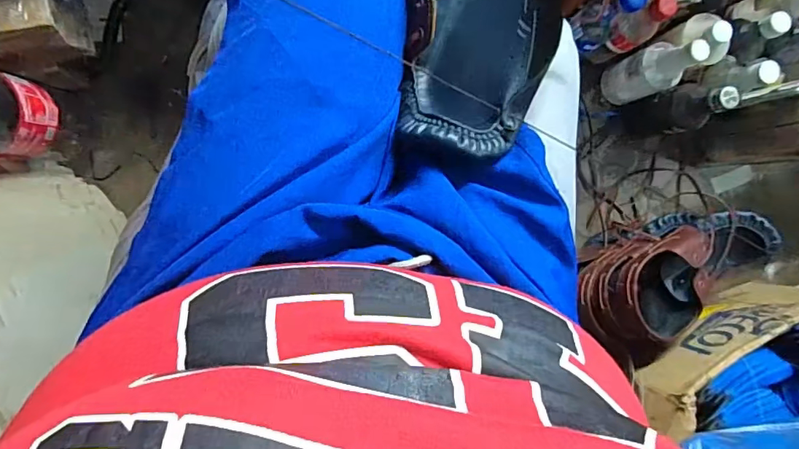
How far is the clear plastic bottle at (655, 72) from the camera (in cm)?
71.9
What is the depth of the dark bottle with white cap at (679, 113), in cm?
73.6
